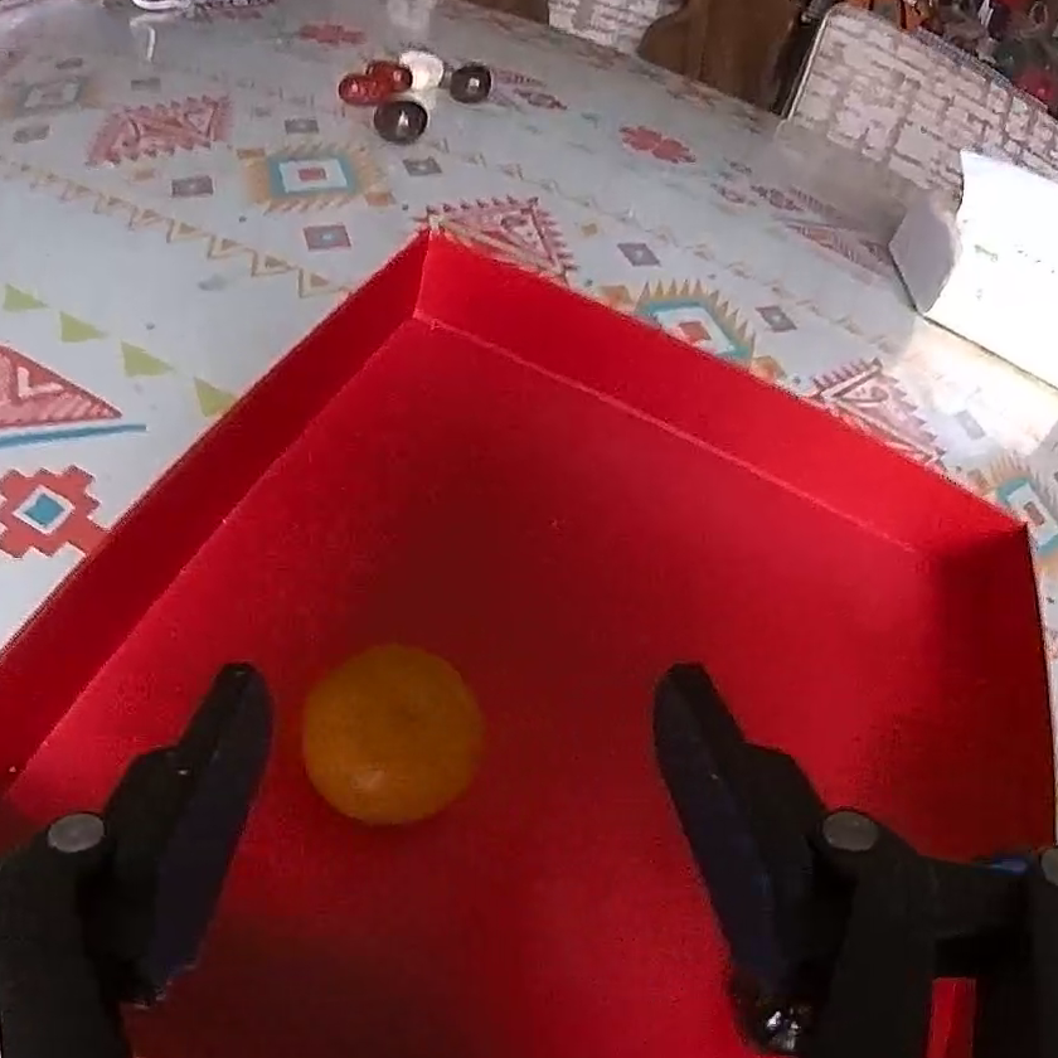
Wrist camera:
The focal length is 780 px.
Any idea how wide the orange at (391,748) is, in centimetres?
around 4 centimetres
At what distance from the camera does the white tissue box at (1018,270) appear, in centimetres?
around 34 centimetres
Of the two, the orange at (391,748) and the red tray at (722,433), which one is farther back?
the red tray
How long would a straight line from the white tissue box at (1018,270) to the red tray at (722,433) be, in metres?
around 0.27 metres
